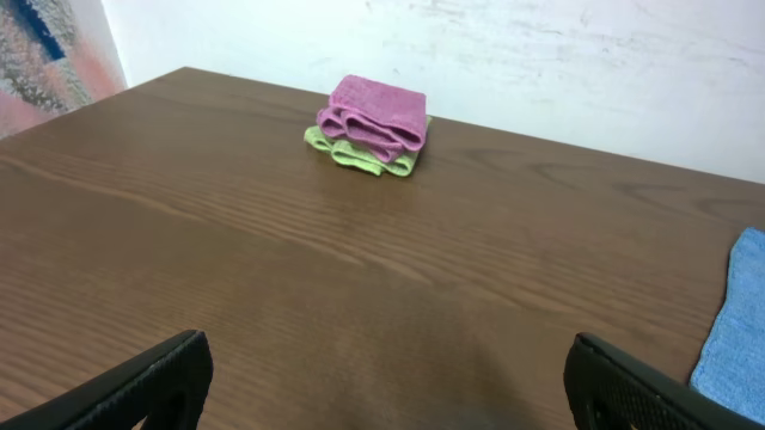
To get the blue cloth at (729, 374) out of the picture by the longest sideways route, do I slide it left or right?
left

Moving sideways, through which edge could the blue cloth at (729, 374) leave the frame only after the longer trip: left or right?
left

